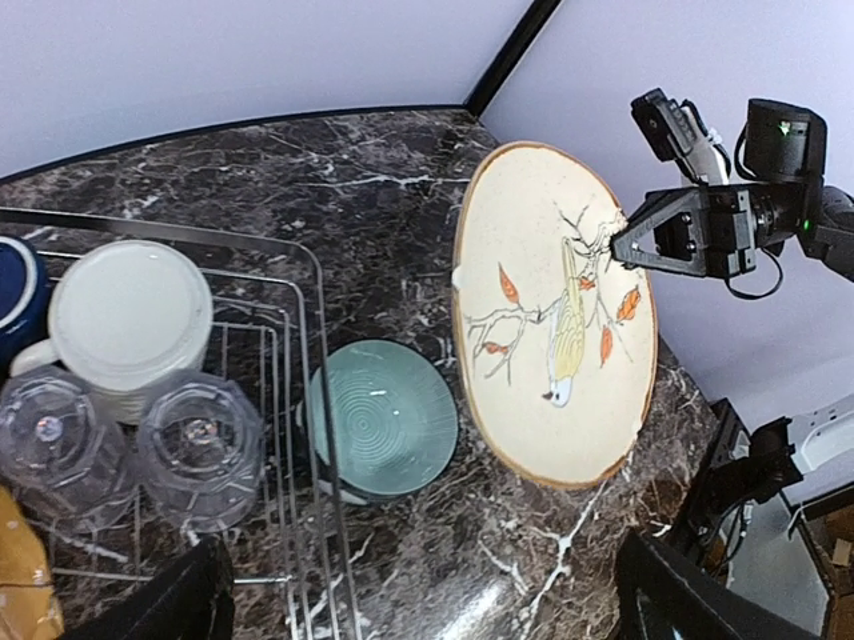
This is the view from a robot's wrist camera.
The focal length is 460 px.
Of left or right, which half of the picture contains the cream mug? Return JSON.
Answer: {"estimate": "left"}
To get the cream mug centred in the shot as soon as possible, should the camera turn right or left? Return JSON.
Answer: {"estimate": "left"}
